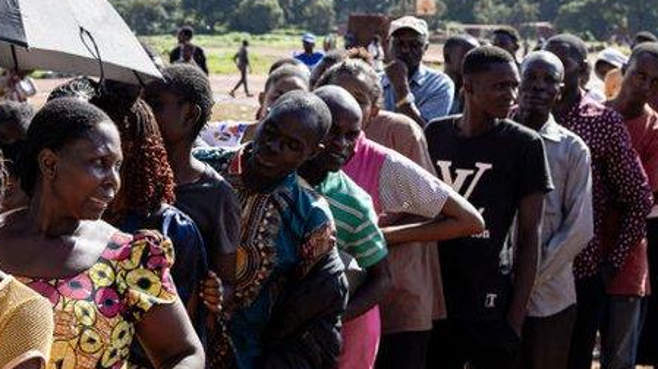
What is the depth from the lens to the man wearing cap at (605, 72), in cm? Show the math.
Opposite edges: (615, 47), (597, 98)
True size across the line of sight ≈ 37.5 cm
Size in pixels = sqrt((615 - 597)^2 + (98 - 47)^2) = 54 px
Focal length ≈ 1340 px
Depth = focal length * true size / size in pixels = 1340 * 37.5 / 54 = 930.6 cm
